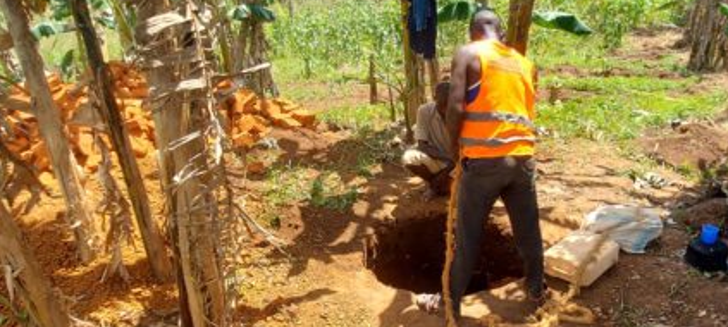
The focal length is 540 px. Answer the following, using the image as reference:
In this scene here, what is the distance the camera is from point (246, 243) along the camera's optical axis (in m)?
4.16

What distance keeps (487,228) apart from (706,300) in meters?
2.01

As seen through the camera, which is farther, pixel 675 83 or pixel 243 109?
pixel 675 83

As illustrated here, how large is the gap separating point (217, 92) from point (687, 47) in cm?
1550

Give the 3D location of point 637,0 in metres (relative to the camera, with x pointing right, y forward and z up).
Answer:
(7.45, 14.36, 4.41)

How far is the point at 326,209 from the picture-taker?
4.92 meters

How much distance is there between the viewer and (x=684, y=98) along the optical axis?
897 centimetres

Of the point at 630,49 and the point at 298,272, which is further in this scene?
the point at 630,49

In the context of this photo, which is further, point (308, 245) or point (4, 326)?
point (308, 245)

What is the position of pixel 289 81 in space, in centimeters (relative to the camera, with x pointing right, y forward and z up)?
(-146, 1183, 165)

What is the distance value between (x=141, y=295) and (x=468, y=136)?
7.54 feet

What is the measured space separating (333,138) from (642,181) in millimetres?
3680

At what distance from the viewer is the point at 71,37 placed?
16039 mm

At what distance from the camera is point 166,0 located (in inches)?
90.5

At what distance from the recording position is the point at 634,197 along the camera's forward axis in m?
4.92

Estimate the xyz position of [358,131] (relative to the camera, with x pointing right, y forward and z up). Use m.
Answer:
(-0.03, 7.38, 0.40)

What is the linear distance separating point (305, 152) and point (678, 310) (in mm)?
4322

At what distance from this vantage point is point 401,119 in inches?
304

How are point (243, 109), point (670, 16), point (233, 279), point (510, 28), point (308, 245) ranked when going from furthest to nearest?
1. point (670, 16)
2. point (243, 109)
3. point (510, 28)
4. point (308, 245)
5. point (233, 279)

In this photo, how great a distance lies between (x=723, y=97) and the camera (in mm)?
8622

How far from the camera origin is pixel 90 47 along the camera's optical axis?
249 cm

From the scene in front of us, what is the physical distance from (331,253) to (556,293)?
1748 millimetres

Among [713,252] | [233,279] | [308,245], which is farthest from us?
[308,245]
